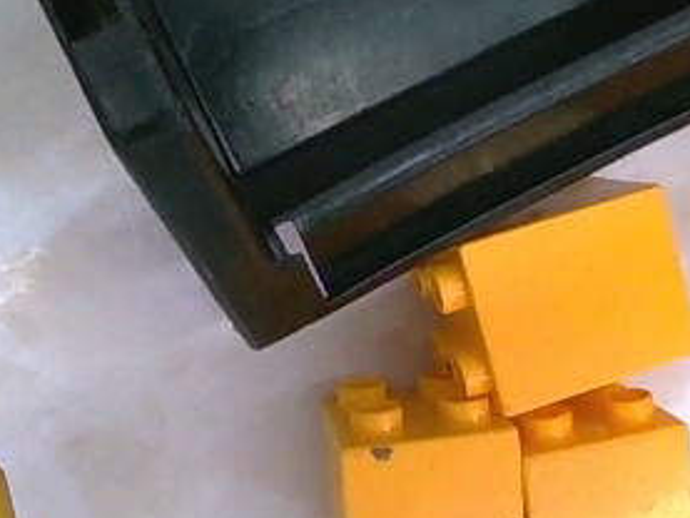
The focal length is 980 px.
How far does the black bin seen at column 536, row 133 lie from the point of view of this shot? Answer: Approx. 6.3 in.
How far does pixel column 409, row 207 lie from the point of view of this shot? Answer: Approx. 6.4 in.
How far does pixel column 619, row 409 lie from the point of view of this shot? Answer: Approx. 7.2 in.
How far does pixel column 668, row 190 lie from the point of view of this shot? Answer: Approx. 8.1 in.
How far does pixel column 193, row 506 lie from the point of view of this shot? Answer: Approx. 7.9 in.
